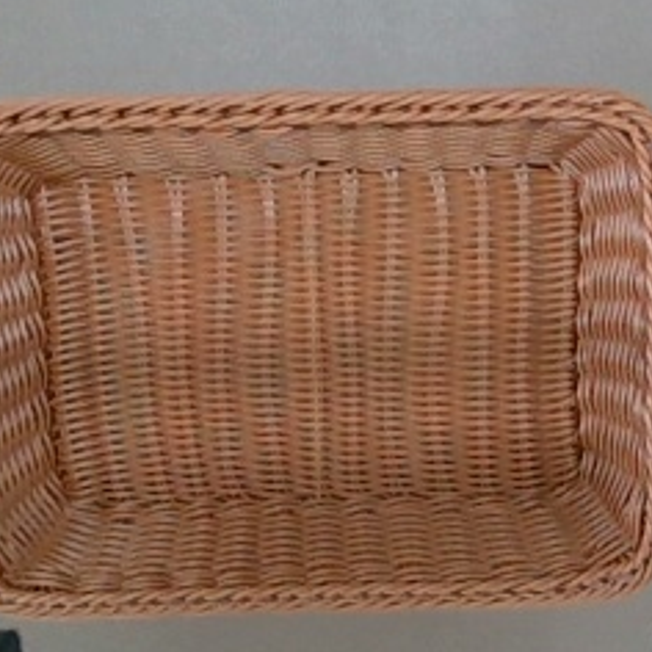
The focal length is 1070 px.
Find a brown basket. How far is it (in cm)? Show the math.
Pixel: (274, 349)
Endpoints: (293, 94), (306, 605)
Size in pixels = sqrt((306 - 293)^2 + (605 - 94)^2) = 511 px
Real size: about 23.8 cm
Depth = focal length * real size / size in pixels = 1070 * 23.8 / 511 = 49.8 cm
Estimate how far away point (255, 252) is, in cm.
54.2
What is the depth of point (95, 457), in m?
0.554
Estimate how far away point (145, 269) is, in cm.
54.2
